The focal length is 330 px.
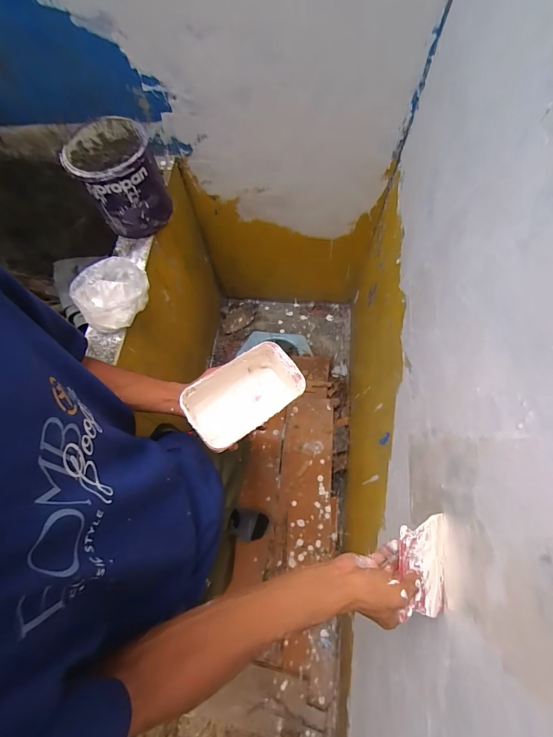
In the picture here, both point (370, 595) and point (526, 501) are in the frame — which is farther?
point (370, 595)

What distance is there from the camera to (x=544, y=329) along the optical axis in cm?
31.5

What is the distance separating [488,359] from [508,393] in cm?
6.1

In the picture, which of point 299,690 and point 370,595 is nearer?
point 370,595

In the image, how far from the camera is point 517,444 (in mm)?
340

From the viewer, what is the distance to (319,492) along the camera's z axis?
1301 millimetres

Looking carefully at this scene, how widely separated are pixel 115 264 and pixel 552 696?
89.6cm

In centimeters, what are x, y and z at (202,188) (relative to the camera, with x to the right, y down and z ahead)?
(-23.0, -55.8, 103.4)

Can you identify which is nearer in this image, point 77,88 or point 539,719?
point 539,719

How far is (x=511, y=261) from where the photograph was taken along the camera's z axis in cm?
37.6

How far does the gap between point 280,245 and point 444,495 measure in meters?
1.026

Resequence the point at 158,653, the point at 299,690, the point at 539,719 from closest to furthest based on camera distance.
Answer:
the point at 539,719
the point at 158,653
the point at 299,690

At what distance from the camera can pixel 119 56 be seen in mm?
720

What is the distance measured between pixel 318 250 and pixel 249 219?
0.925ft

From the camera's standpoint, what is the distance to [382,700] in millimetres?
724

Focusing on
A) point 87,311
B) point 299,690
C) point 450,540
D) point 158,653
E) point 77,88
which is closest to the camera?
point 158,653

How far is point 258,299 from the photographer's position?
156.2cm

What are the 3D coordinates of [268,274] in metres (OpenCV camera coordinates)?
(-0.034, -0.393, 1.387)

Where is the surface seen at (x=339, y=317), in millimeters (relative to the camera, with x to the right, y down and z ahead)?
(296, -239, 1565)

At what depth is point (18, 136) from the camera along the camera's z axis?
0.915 metres

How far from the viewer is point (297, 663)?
114.9 centimetres

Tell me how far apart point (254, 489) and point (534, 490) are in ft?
3.777

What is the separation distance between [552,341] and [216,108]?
885mm
